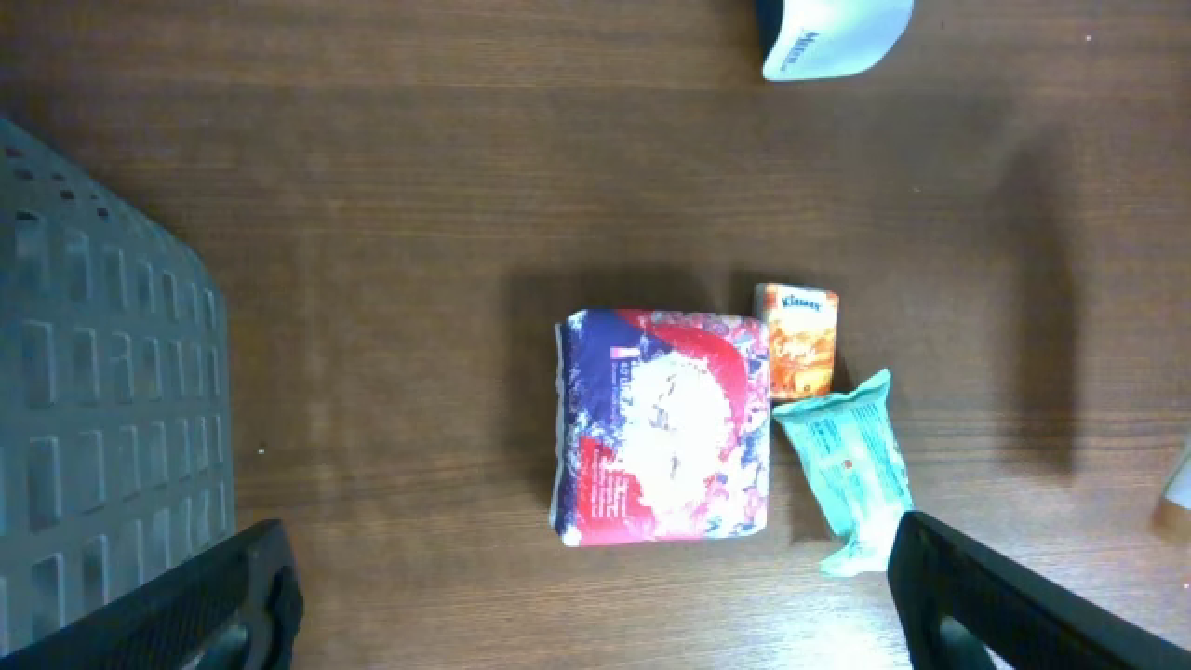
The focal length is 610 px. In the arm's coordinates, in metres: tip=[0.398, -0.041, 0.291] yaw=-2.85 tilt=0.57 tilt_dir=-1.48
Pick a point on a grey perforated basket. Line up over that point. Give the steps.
Grey perforated basket: pixel (118, 486)
Going straight down, the gripper lands at: (537, 436)
Gap right in the image ≈ -0.168 m
Gap up in the image ≈ -0.012 m
Image right, in the arm's axes = (cos(yaw), sin(yaw)) = (cos(-2.85), sin(-2.85)) = (-0.958, -0.287)
Image up, in the arm's axes = (-sin(yaw), cos(yaw)) = (0.287, -0.958)
Move = gap right × image right + gap up × image up = -0.168 × (-0.958, -0.287) + (-0.012) × (0.287, -0.958) = (0.158, 0.060) m
Goal = tip + move = (0.398, -0.041) + (0.158, 0.060) = (0.556, 0.019) m
Distance to move = √(0.158² + 0.060²) = 0.169 m
Lined up to begin with (within 0.02 m)? 0.169 ≥ 0.02, so no
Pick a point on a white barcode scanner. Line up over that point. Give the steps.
White barcode scanner: pixel (829, 38)
Going straight down, the gripper lands at: (537, 436)
Gap right in the image ≈ 0.183 m
Gap up in the image ≈ 0.259 m
Image right, in the arm's axes = (cos(yaw), sin(yaw)) = (cos(-2.85), sin(-2.85)) = (-0.958, -0.287)
Image up, in the arm's axes = (-sin(yaw), cos(yaw)) = (0.287, -0.958)
Move = gap right × image right + gap up × image up = 0.183 × (-0.958, -0.287) + 0.259 × (0.287, -0.958) = (-0.101, -0.301) m
Goal = tip + move = (0.398, -0.041) + (-0.101, -0.301) = (0.297, -0.342) m
Distance to move = √((-0.101)² + (-0.301)²) = 0.317 m
Lined up to begin with (within 0.02 m)? 0.317 ≥ 0.02, so no
